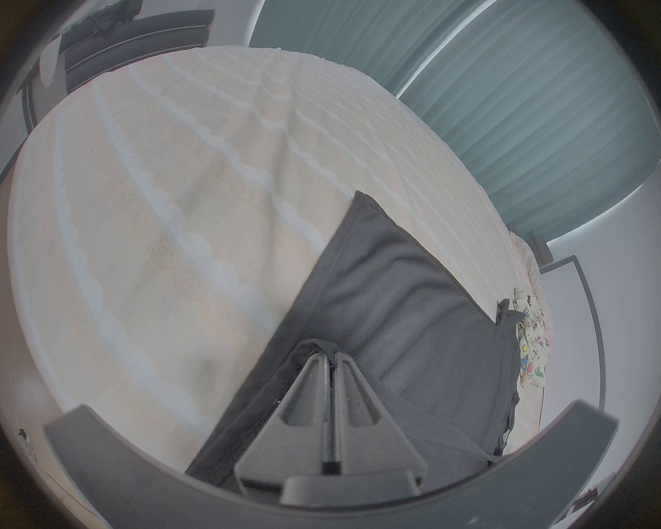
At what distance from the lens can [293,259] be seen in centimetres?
13.4

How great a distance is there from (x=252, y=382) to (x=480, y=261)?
470mm

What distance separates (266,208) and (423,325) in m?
0.183

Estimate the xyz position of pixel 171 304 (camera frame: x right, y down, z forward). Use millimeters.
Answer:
(-94, 24, 85)

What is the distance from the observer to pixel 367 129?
302 mm

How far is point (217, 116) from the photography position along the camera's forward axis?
14.9cm

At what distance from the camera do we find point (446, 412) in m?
0.139

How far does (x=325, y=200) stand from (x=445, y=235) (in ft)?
0.764

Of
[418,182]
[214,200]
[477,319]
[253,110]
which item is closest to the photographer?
[214,200]

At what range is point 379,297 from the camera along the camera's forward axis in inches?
5.92

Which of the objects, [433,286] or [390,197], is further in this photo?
[390,197]

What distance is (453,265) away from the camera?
0.256 meters

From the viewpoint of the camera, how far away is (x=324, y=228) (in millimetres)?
158

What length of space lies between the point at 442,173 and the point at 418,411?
0.579 m

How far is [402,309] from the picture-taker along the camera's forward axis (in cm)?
15.7

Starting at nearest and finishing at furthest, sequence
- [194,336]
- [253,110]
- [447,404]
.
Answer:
[194,336] < [447,404] < [253,110]

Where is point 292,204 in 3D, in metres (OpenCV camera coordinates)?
(-0.032, -0.053, 0.152)

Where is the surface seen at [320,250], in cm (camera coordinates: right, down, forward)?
(-0.7, -1.1, 14.8)

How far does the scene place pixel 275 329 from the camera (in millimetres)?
110

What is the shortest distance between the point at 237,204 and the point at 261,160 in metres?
0.057

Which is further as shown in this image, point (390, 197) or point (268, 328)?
point (390, 197)

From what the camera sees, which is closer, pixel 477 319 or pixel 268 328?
pixel 268 328

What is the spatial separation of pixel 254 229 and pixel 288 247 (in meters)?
0.029
